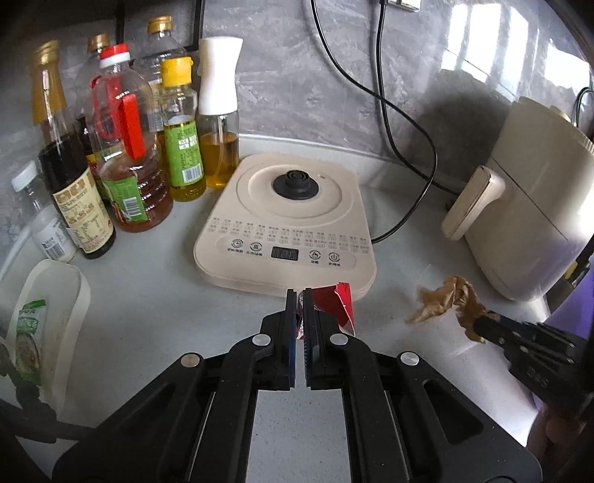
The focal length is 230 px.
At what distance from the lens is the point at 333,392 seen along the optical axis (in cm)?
14.6

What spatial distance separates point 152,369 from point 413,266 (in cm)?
28.9

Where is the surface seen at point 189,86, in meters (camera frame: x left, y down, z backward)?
(0.120, -0.171, -0.193)

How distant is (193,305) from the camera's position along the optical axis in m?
0.183

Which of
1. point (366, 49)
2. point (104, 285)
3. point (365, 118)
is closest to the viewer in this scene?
point (104, 285)

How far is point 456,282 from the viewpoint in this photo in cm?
17.1

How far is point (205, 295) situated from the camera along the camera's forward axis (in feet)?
0.633

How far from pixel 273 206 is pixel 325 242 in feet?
0.239

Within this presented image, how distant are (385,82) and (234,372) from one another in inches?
13.95

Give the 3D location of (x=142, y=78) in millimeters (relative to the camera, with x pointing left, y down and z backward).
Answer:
(157, -163, -148)

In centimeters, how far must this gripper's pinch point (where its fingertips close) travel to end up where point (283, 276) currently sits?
5.8

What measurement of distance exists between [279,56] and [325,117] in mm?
116

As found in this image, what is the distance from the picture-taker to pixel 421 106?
26.2cm

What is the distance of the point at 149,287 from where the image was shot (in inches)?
7.34

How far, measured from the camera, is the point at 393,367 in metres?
0.067

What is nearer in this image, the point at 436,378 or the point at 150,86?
the point at 436,378

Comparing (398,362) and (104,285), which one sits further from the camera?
(104,285)

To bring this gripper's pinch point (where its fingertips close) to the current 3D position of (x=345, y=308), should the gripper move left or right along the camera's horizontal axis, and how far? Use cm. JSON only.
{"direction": "right", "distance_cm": 2.8}

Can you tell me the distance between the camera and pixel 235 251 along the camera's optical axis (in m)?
0.198

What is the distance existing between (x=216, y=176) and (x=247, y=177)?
0.050 meters

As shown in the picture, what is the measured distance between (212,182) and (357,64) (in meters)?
0.263

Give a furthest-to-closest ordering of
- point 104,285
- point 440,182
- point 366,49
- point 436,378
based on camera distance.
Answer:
point 440,182 > point 366,49 > point 104,285 > point 436,378

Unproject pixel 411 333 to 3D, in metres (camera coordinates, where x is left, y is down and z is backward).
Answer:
(-0.111, 0.091, -0.186)

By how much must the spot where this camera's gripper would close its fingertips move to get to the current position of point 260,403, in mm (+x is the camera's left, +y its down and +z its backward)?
(26, 87, -4)

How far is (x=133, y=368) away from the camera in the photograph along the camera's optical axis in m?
0.130

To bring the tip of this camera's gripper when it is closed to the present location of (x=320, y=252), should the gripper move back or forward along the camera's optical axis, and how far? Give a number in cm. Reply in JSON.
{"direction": "forward", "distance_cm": 7.9}

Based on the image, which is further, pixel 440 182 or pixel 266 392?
pixel 440 182
